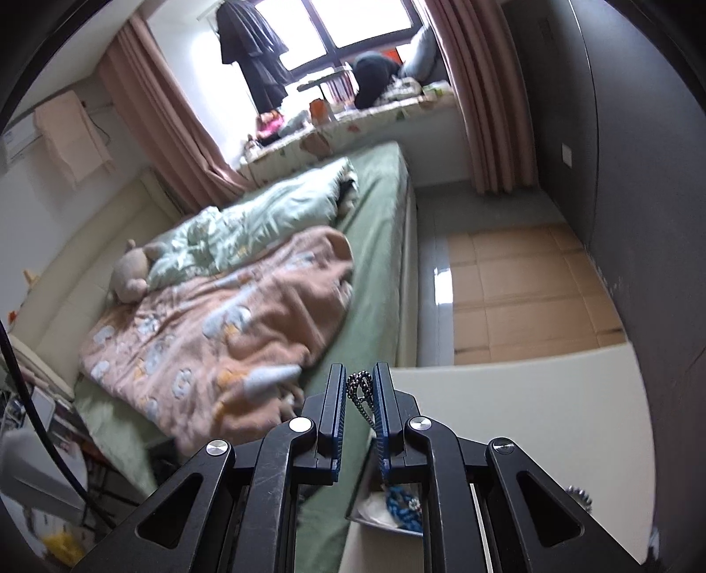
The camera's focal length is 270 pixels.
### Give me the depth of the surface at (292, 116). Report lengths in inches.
71.3

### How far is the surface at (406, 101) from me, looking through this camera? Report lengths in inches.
47.5

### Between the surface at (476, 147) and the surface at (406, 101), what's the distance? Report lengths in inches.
18.7

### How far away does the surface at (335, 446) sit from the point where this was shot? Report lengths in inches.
2.7

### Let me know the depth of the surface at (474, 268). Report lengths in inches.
42.9

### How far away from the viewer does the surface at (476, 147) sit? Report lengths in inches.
45.3

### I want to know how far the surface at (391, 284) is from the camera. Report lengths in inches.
24.8

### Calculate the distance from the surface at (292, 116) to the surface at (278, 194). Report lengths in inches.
57.2

